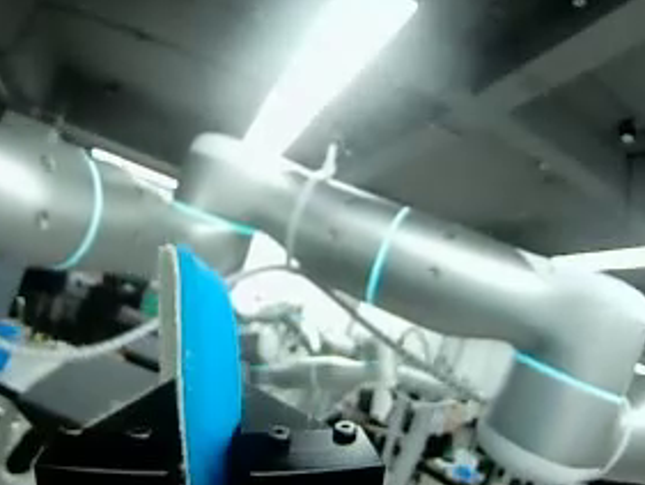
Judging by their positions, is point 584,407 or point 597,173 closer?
point 584,407

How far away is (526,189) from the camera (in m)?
3.65

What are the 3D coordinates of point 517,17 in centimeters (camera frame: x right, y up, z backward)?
(102.1, 105.8, -208.6)

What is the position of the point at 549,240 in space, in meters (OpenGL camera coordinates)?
(2.185, -0.009, -4.276)

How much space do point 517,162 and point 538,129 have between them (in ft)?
1.93

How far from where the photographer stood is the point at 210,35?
292.4 cm

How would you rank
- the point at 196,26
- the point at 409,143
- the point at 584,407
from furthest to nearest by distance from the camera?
the point at 409,143
the point at 196,26
the point at 584,407

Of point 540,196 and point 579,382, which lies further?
point 540,196

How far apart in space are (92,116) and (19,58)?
1001 mm

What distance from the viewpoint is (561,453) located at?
356 millimetres

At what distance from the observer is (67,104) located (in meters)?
4.10

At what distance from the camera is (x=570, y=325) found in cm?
37.5

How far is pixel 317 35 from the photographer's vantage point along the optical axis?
5.979 ft

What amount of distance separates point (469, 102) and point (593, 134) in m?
1.07

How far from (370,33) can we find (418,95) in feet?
4.30

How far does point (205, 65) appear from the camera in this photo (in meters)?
3.27

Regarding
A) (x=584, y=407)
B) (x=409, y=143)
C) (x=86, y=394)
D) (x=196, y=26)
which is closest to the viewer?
(x=584, y=407)

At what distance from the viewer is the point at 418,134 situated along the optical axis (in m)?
3.20

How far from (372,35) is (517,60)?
906mm

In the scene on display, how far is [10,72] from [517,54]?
12.762 feet

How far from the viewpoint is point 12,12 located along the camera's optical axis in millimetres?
2852

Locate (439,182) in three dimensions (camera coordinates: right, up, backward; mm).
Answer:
(1003, 484, -4018)
